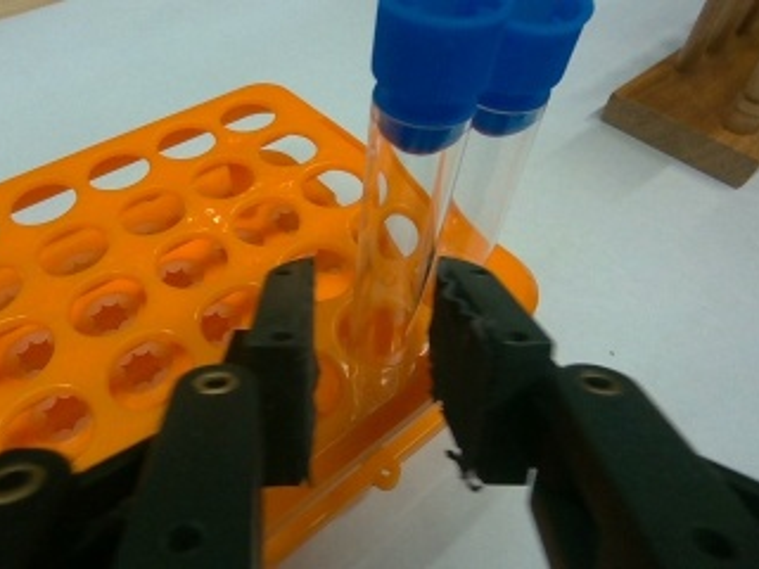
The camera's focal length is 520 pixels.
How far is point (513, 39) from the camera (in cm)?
6.8
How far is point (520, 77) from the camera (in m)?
0.072
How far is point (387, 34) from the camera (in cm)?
6.1
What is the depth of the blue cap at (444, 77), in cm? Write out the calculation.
Actual span ~ 1.3 cm
Endpoints: (375, 77), (487, 77)
Span in the image = 487 - 375 = 112 px
Depth = focal length * actual span / span in the image = 520 * 1.3 / 112 = 6.0 cm
